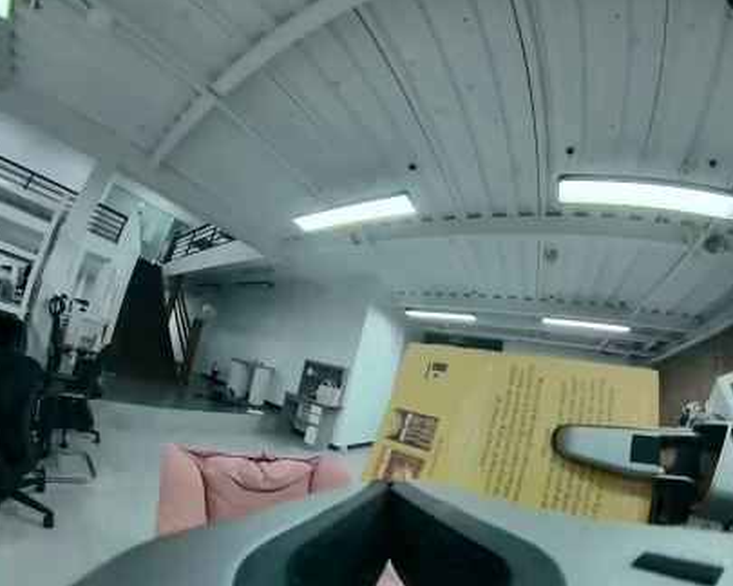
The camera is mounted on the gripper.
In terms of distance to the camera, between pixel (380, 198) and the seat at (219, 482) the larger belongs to pixel (380, 198).
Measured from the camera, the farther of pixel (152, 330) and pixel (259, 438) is pixel (152, 330).
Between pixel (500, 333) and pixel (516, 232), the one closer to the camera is pixel (516, 232).
